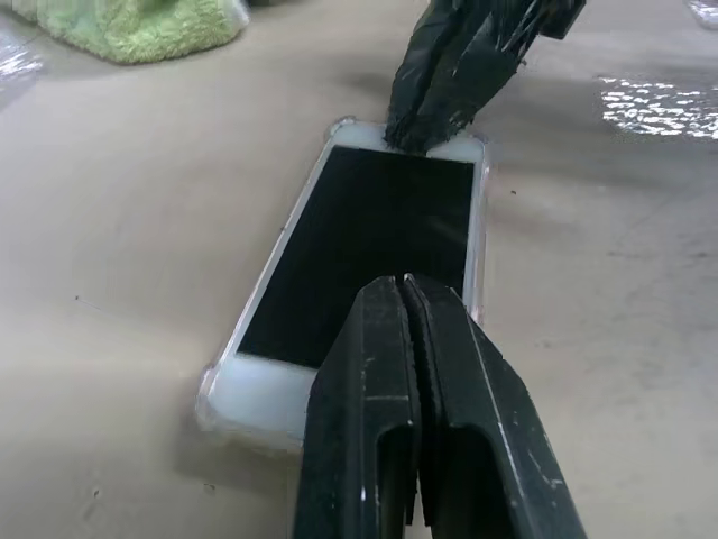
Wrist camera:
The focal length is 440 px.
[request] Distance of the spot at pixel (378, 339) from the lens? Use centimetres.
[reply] 7 centimetres.
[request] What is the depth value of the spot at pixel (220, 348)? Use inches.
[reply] 4 inches.
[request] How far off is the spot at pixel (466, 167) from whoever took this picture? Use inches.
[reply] 6 inches.
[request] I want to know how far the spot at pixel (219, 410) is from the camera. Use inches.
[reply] 4 inches.
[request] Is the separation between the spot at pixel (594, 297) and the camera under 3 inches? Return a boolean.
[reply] False
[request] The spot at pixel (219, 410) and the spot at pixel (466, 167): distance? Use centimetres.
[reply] 11 centimetres.
